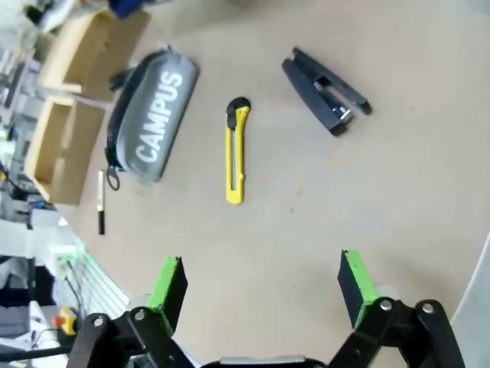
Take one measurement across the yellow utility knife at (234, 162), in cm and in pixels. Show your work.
Real size ≈ 14.6 cm
Edges: (231, 203), (239, 97)
Size in the image = √((239 - 231)² + (203 - 97)²) = 106 px
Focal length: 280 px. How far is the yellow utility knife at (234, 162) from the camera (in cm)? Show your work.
Distance = focal length · real size / size in the image = 280 · 14.6 / 106 = 38.6 cm
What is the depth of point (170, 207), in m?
0.424
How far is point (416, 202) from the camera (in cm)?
25.1
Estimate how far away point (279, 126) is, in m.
0.344
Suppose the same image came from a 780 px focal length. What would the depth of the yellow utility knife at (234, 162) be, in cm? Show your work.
Distance = focal length · real size / size in the image = 780 · 14.6 / 106 = 107.4 cm
